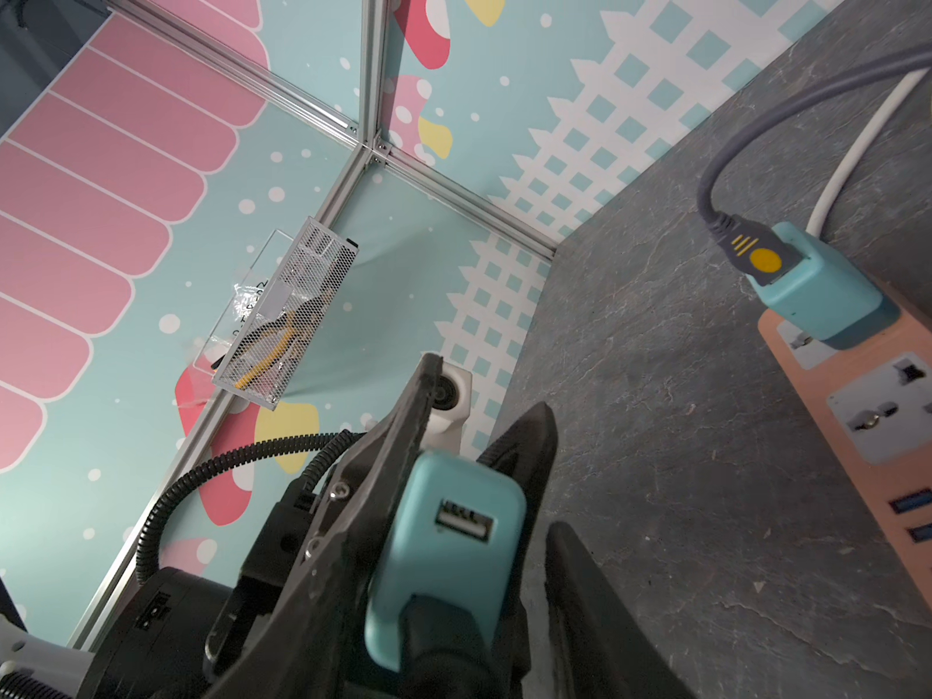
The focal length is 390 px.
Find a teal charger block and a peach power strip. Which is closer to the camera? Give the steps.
Teal charger block: pixel (438, 561), depth: about 7.9 cm
Peach power strip: pixel (896, 401), depth: about 15.2 cm
Compare the depths: 7.9 < 15.2
Closer: teal charger block
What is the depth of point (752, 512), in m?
0.213
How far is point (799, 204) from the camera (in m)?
0.275
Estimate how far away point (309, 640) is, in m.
0.065
